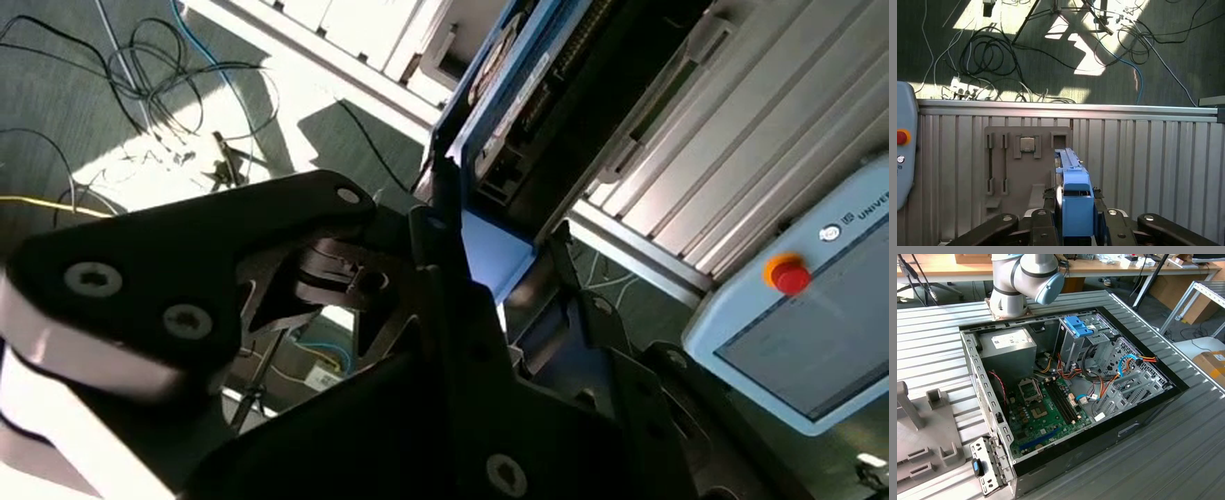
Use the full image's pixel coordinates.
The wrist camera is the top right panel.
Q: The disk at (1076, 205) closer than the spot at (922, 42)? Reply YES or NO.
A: YES
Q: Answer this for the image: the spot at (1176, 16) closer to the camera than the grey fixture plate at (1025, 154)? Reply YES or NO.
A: NO
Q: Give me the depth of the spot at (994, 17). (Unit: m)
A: 1.31 meters
